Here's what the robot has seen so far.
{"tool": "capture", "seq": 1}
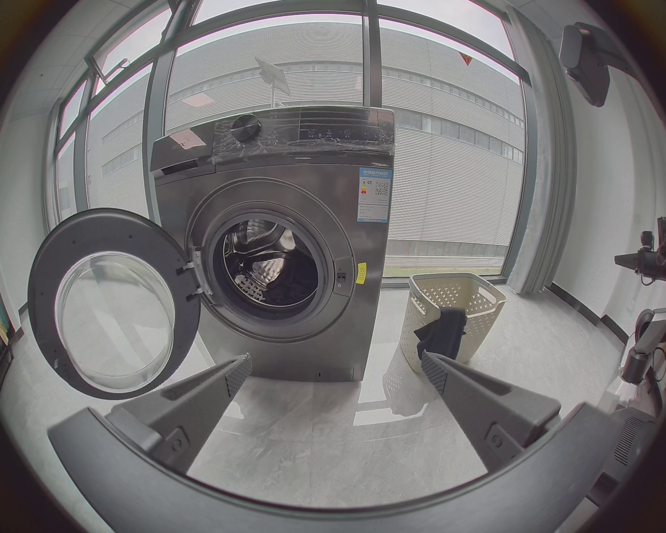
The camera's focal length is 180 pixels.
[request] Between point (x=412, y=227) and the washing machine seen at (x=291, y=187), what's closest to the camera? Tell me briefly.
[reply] That's the washing machine seen at (x=291, y=187).
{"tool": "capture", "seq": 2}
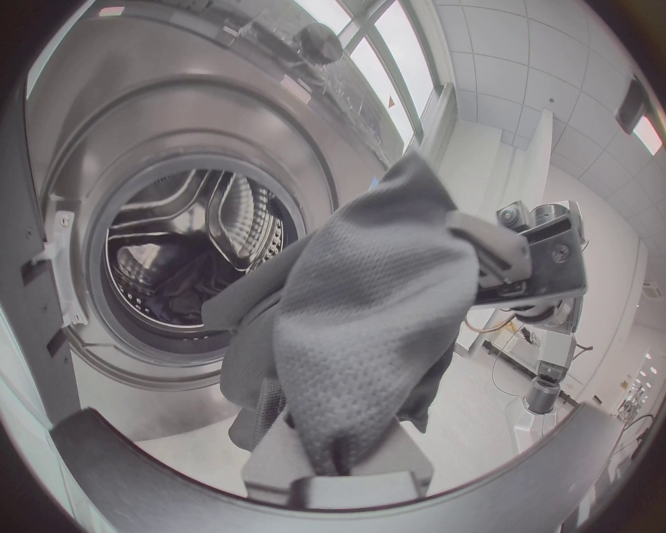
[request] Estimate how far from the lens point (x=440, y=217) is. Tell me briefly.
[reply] It's about 8.0 cm away.
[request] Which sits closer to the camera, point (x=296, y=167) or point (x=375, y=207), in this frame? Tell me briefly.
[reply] Point (x=375, y=207), it seems.
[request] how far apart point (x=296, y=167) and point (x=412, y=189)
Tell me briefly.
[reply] About 19.5 cm, straight-line.
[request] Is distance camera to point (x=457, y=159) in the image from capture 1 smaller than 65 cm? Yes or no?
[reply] no
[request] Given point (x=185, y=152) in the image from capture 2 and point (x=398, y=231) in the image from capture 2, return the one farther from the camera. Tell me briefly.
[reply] Point (x=185, y=152) in the image from capture 2, it's more distant.
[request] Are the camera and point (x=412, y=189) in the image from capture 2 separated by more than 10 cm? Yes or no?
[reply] no
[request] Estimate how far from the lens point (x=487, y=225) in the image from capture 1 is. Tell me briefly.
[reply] It's about 117.1 cm away.
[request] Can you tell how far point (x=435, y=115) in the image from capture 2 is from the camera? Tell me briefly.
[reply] Looks like 154.6 cm.
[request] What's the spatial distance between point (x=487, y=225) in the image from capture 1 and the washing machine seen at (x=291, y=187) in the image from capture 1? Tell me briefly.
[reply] I'd say 158.7 cm.
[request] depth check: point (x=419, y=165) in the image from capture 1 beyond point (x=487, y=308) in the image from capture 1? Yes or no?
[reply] yes
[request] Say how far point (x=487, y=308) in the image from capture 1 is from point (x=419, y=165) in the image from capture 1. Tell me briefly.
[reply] About 92.1 cm.
